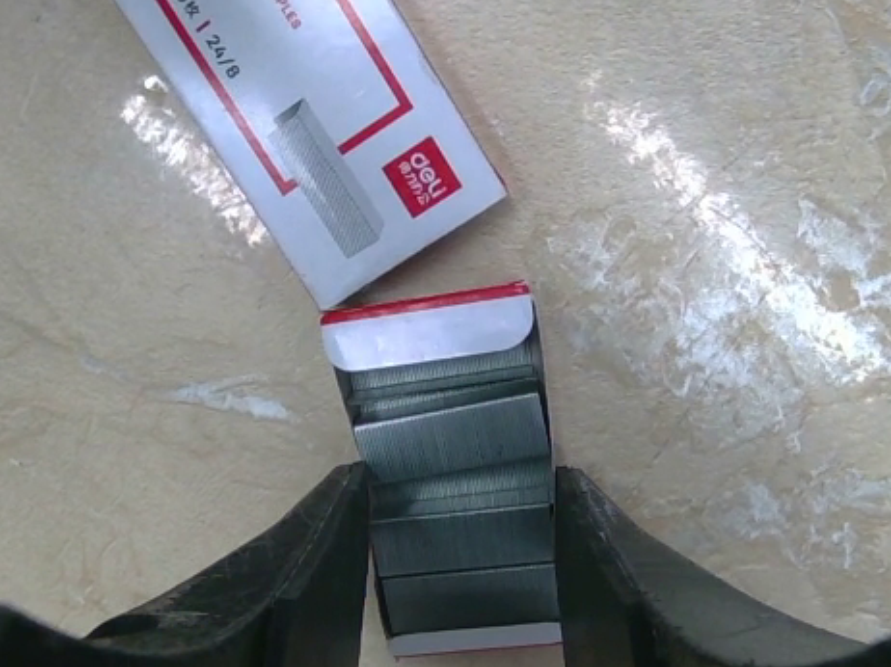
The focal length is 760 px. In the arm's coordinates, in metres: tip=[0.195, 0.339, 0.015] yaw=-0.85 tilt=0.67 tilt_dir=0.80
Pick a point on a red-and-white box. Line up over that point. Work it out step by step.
Red-and-white box: at (269, 20)
Spot straight below the gripper: (463, 484)
Error right in the image ≈ -0.031 m
Error up in the image ≈ 0.083 m
Image right, in the arm's axes = (cos(yaw), sin(yaw)) = (cos(-0.85), sin(-0.85)) = (0.660, -0.751)
Image up, in the arm's axes = (-sin(yaw), cos(yaw)) = (0.751, 0.660)
Move = error right * image right + error up * image up = -0.031 * (0.660, -0.751) + 0.083 * (0.751, 0.660) = (0.042, 0.078) m
Goal = tip + move = (0.195, 0.339) + (0.042, 0.078) = (0.237, 0.417) m
Length of the move = sqrt(0.042^2 + 0.078^2) = 0.089 m
Already lined up (within 0.02 m)? 0.089 >= 0.02, so no
